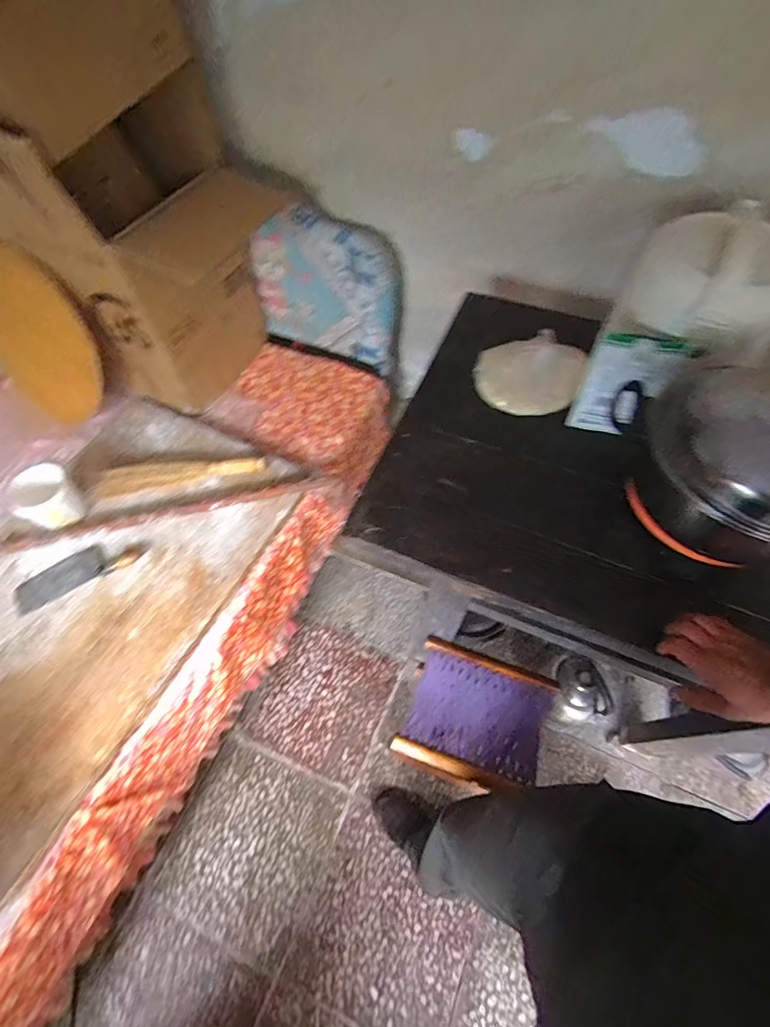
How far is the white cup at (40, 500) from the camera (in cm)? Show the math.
Edge pixels: (4, 496), (80, 496)
Real size: about 18.9 cm
Apparent size = 80 - 4 = 76 px
Focal length: about 450 px
Distance from the camera = focal length * real size / apparent size = 450 * 18.9 / 76 = 111.9 cm
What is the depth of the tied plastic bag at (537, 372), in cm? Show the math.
Edge pixels: (472, 372), (584, 372)
Real size: about 22.8 cm
Apparent size = 584 - 472 = 112 px
Distance from the camera = focal length * real size / apparent size = 450 * 22.8 / 112 = 91.6 cm
